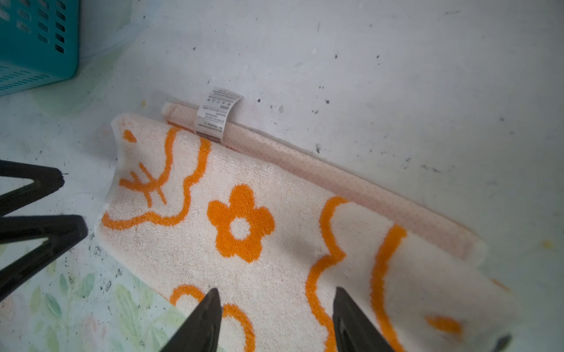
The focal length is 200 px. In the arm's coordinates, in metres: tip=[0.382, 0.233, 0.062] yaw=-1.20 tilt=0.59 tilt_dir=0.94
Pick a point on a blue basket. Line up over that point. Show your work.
Blue basket: pixel (44, 65)
Where the gripper would land: (291, 271)
Gap right in the image ≈ -0.243 m
Gap up in the image ≈ 0.164 m
Image right, in the arm's axes = (cos(yaw), sin(yaw)) = (cos(-1.20), sin(-1.20)) = (0.362, -0.932)
Image up, in the arm's axes = (-sin(yaw), cos(yaw)) = (0.932, 0.362)
Move = gap right × image right + gap up × image up = -0.243 × (0.362, -0.932) + 0.164 × (0.932, 0.362) = (0.065, 0.286) m
New position = tip + move = (0.382, 0.233) + (0.065, 0.286) = (0.447, 0.519) m
Distance to move = √(0.065² + 0.286²) = 0.293 m
Lined up to begin with (within 0.02 m)? 0.293 ≥ 0.02, so no
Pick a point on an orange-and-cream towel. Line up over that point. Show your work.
Orange-and-cream towel: pixel (208, 219)
Where the gripper would land: (291, 271)
Gap right in the image ≈ -0.063 m
Gap up in the image ≈ 0.029 m
Image right, in the arm's axes = (cos(yaw), sin(yaw)) = (cos(-1.20), sin(-1.20)) = (0.362, -0.932)
Image up, in the arm's axes = (-sin(yaw), cos(yaw)) = (0.932, 0.362)
Move = gap right × image right + gap up × image up = -0.063 × (0.362, -0.932) + 0.029 × (0.932, 0.362) = (0.004, 0.069) m
New position = tip + move = (0.382, 0.233) + (0.004, 0.069) = (0.386, 0.302) m
Distance to move = √(0.004² + 0.069²) = 0.069 m
Lined up to begin with (within 0.02 m)? 0.069 ≥ 0.02, so no
